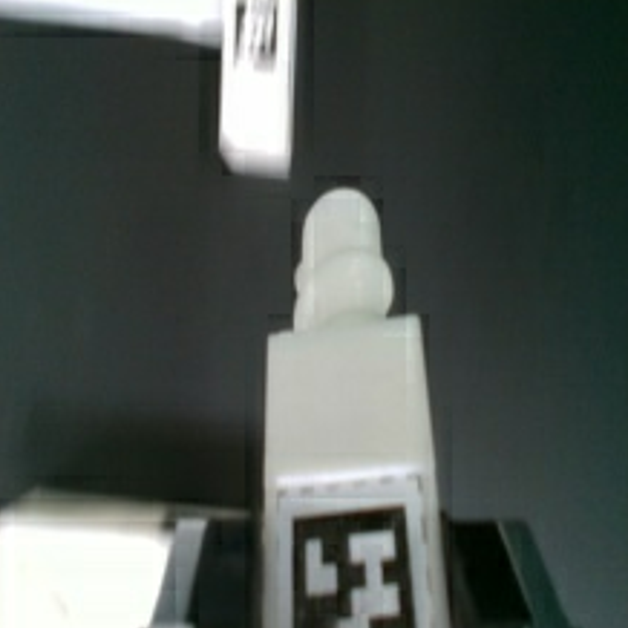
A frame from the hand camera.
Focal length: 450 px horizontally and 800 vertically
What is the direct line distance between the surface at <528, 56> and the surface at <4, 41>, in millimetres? My estimate is 273 millimetres.
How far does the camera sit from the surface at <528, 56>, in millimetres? The depth is 236 millimetres.
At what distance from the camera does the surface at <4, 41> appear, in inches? Looks like 9.3 inches.
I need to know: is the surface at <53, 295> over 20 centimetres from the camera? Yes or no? Yes.
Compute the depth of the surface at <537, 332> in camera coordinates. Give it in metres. Roughly 0.235 metres.
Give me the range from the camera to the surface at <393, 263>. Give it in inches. Its depth is about 9.3 inches.
